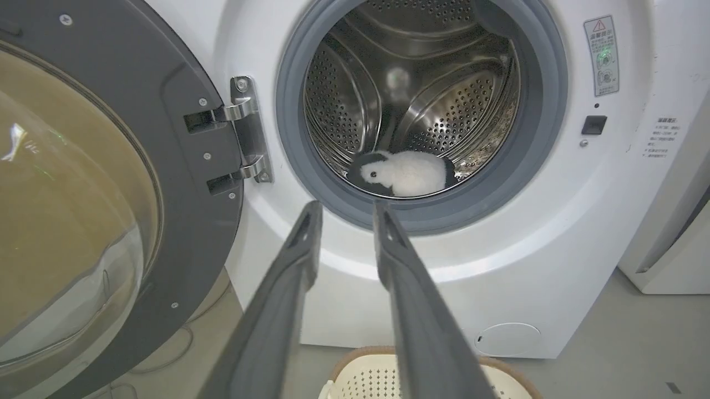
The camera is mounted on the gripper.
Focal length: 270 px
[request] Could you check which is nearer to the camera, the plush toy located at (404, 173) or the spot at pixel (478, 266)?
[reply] the spot at pixel (478, 266)
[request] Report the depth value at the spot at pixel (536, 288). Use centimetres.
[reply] 40.9 centimetres
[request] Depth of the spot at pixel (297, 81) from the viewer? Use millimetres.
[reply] 318 millimetres
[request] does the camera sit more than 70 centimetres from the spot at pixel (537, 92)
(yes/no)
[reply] no
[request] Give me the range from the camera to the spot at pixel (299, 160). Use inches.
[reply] 14.6 inches
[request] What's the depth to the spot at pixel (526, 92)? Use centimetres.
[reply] 32.6 centimetres
